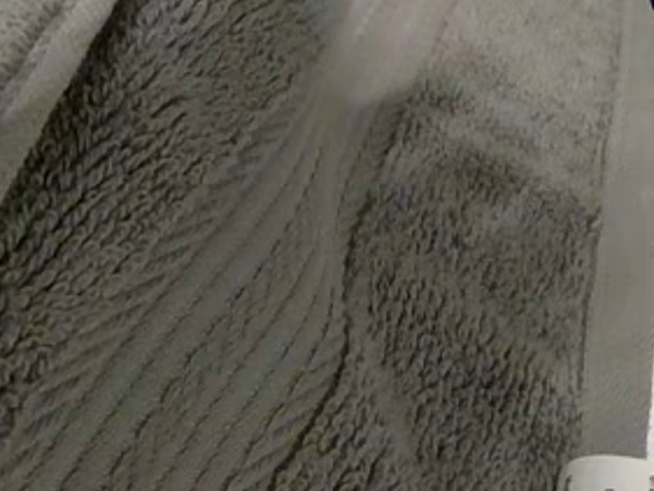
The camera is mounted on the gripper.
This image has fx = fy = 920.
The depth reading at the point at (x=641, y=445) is 17.6 centimeters.
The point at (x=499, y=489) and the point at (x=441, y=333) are 3.0 centimeters apart.
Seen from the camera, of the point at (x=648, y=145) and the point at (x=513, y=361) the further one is the point at (x=648, y=145).
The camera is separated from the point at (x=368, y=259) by 17.8 centimeters.
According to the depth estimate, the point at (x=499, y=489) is 15.8 centimeters from the camera.
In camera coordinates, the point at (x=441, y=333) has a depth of 17.3 centimeters.
